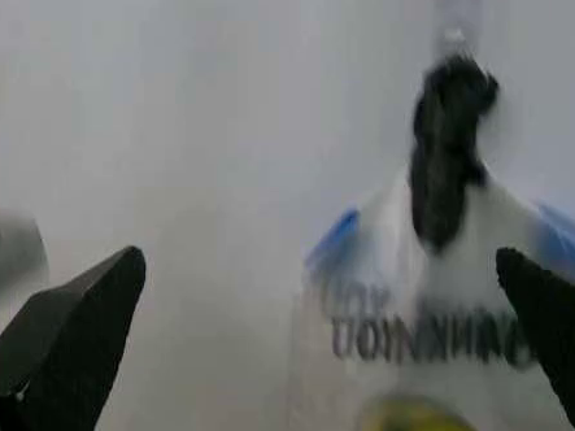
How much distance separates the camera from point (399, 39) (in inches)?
17.44

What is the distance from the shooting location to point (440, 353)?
384mm

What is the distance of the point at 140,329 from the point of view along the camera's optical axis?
24.14 inches

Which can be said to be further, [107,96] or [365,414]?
[107,96]

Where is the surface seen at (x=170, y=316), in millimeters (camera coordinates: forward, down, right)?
(585, 107, -165)

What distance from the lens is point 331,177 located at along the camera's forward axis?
1.560 feet

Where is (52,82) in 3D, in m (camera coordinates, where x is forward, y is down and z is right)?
(0.695, -0.165, -0.389)

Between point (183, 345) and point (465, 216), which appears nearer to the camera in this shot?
point (465, 216)

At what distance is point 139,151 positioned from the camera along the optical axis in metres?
0.608

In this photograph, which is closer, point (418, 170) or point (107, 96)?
point (418, 170)

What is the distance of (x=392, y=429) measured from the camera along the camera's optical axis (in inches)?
15.04

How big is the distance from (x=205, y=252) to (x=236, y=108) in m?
0.146

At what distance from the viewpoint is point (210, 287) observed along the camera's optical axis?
0.552 m

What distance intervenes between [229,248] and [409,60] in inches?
10.54

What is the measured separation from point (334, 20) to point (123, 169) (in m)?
0.347

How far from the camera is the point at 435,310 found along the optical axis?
0.389 meters

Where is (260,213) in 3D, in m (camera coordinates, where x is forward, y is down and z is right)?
(0.517, -0.001, -0.034)

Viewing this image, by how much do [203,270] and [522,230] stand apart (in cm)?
37.1

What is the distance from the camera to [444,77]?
1.348ft

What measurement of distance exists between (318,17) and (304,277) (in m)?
0.220

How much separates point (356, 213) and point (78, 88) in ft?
1.608
